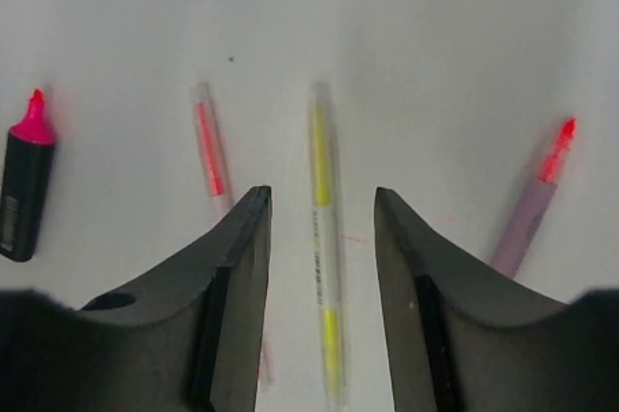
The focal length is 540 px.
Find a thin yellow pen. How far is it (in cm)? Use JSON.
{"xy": [321, 126], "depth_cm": 24.3}
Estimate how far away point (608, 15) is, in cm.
20.5
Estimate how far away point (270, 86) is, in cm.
25.1
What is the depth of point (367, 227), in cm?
24.3
